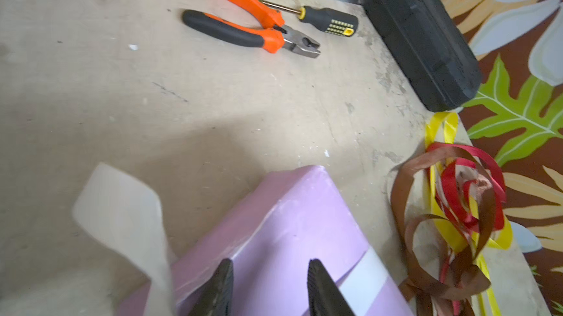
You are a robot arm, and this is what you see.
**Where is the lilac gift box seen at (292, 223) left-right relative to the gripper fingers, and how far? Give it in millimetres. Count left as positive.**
-11

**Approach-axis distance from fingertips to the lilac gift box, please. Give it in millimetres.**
28

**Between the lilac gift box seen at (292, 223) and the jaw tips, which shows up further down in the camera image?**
the jaw tips

